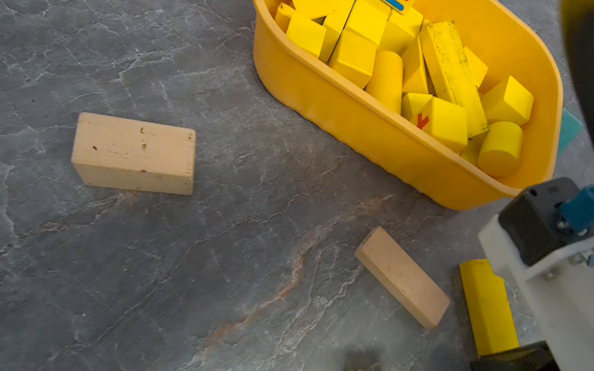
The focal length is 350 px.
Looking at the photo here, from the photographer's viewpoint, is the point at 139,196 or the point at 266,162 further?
the point at 266,162

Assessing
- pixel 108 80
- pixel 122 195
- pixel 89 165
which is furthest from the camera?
pixel 108 80

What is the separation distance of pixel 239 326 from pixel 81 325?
84 mm

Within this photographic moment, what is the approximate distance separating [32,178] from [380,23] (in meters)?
0.259

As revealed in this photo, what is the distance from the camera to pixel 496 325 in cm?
23.7

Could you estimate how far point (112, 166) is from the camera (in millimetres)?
197

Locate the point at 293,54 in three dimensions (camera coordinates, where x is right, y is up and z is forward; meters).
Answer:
(-0.001, 0.071, 0.213)

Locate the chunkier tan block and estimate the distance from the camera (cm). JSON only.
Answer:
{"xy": [133, 156], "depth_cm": 20.1}

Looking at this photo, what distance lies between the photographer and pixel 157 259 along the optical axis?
213 mm

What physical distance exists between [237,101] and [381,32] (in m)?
0.126

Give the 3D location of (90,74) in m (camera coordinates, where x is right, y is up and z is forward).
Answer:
(-0.132, 0.066, 0.243)

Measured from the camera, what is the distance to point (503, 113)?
0.287 metres

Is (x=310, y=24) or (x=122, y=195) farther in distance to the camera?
(x=310, y=24)

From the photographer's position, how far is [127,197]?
0.222 metres

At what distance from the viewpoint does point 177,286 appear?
0.210 m

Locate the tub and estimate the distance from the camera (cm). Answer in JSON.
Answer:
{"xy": [364, 123], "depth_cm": 23.6}

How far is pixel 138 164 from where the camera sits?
0.659 ft

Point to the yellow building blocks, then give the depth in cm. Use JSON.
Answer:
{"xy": [387, 42], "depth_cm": 30.4}

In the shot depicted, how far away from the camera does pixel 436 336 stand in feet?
0.797

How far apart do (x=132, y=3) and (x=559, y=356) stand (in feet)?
1.074
